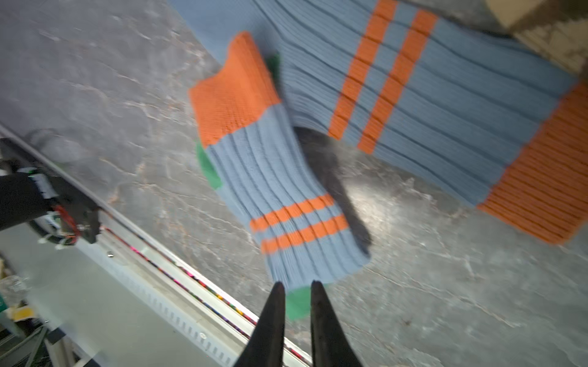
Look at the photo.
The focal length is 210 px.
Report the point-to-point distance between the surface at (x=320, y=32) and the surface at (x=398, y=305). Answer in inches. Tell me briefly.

That's roughly 7.2 inches.

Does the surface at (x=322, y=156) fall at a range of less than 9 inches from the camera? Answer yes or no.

yes

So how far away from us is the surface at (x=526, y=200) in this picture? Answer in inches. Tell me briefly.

Looks like 4.2 inches.

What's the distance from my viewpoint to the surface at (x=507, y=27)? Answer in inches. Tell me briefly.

It's roughly 3.5 inches from the lens.

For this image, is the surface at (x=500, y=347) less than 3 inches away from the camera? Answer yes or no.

no

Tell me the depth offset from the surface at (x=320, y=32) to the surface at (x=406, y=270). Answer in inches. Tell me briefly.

The gap is 1.0 inches.

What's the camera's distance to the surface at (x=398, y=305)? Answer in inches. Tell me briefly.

I'd estimate 6.1 inches.

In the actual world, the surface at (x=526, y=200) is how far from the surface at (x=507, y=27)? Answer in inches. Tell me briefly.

They're about 3.1 inches apart.

